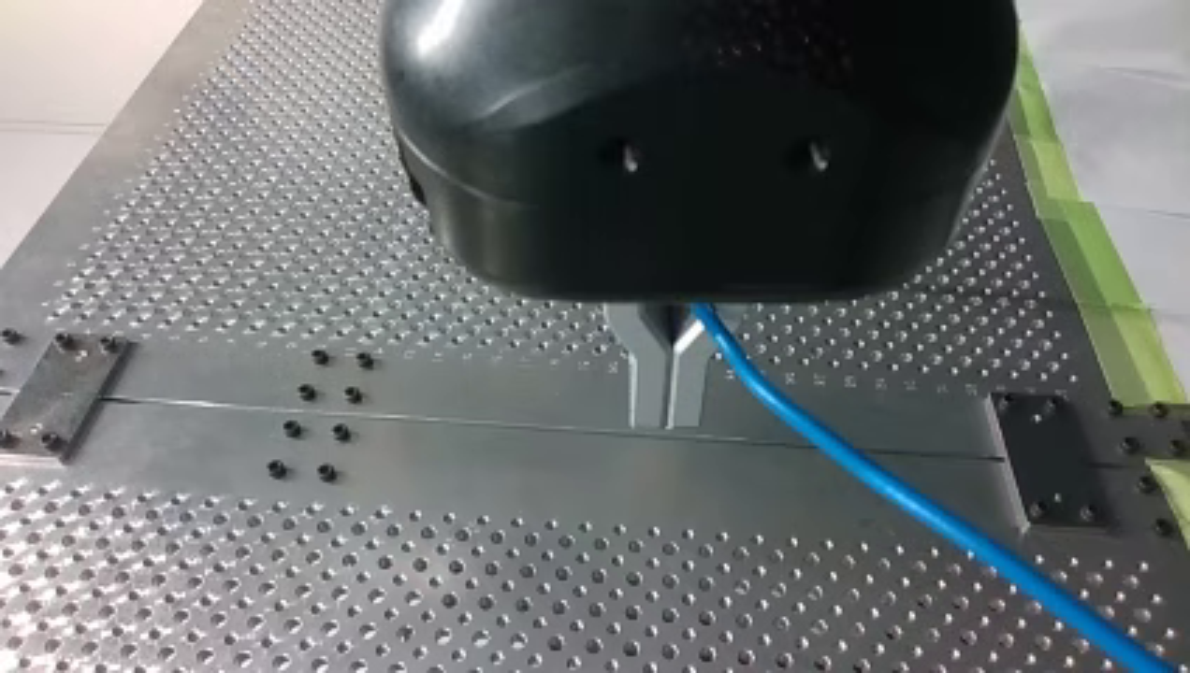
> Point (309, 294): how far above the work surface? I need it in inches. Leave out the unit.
0.0
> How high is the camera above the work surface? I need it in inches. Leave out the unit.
17.3
